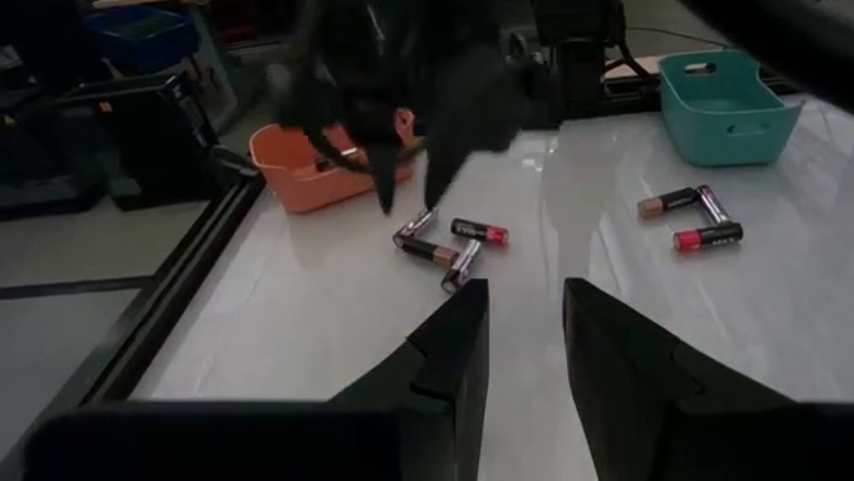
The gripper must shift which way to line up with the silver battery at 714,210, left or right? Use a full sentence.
The side of the gripper that the silver battery at 714,210 is on is the right.
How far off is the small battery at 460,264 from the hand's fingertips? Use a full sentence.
From the fingertips, the distance to the small battery at 460,264 comes to 0.26 m.
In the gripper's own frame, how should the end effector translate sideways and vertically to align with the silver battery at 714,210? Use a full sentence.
The alignment correction needed for the silver battery at 714,210 in the gripper's own frame is 0.18 m right and 0.07 m down.
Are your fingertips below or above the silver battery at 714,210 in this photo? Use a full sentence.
In the photo, the fingertips are below the silver battery at 714,210.
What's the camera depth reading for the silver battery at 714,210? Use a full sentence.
The camera is separated from the silver battery at 714,210 by 0.38 m.
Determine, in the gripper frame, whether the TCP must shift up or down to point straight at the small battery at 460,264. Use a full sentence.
For pointing at the small battery at 460,264, the required vertical shift in gripper coordinates is down.
